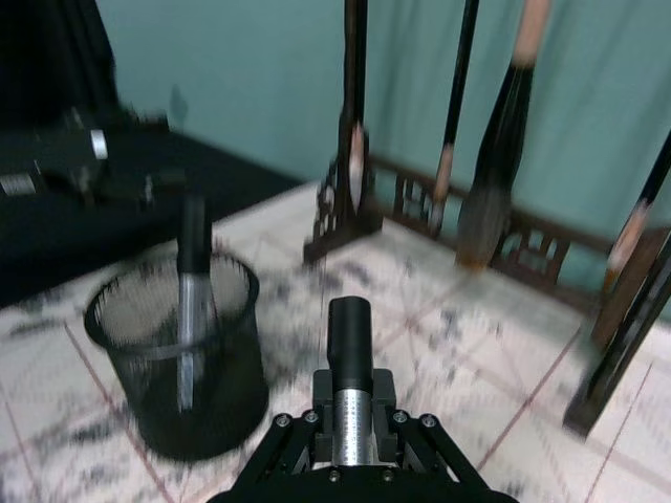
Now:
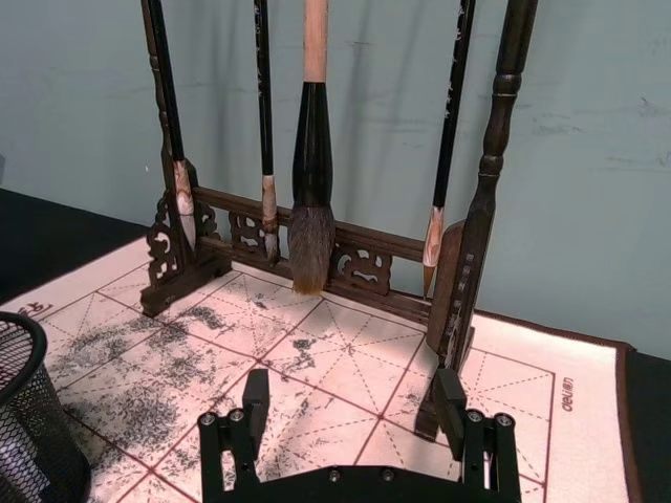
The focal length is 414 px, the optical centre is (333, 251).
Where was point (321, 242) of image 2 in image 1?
[496, 222]
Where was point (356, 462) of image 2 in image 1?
[501, 441]
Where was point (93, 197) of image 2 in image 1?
[258, 146]
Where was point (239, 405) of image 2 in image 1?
[390, 362]
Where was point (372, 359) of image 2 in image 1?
[522, 344]
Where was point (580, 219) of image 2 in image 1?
out of view
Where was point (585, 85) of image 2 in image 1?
out of view
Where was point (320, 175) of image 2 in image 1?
[509, 156]
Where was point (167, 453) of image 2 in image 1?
hidden
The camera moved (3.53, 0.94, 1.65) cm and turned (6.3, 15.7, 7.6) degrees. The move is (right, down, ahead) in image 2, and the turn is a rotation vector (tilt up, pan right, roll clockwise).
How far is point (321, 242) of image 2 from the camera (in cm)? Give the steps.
Same point in image 1: (496, 222)
Lens distortion: small
Corrected for the turn = (496, 222) rotated by (-6.3, -15.7, -7.6) degrees = (373, 255)
Disparity in x = 373 - 321 = 52 px
Pixels from centre = 373 - 333 = 40 px
Depth = (focal length · move right - pixels from centre · move ahead) / disparity = (414 · 3.53 - 40 · 1.65) / 52 = (1461.42 - 66) / 52 = 1395.42 / 52 = 26.8 cm
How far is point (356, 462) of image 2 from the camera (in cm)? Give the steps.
Same point in image 1: (501, 441)
Lens distortion: small
Corrected for the turn = (501, 441) rotated by (-6.3, -15.7, -7.6) degrees = (410, 465)
Disparity in x = 410 - 356 = 54 px
Pixels from centre = 410 - 333 = 77 px
Depth = (focal length · move right - pixels from centre · move ahead) / disparity = (414 · 3.53 - 77 · 1.65) / 54 = (1461.42 - 127.05) / 54 = 1334.37 / 54 = 24.7 cm
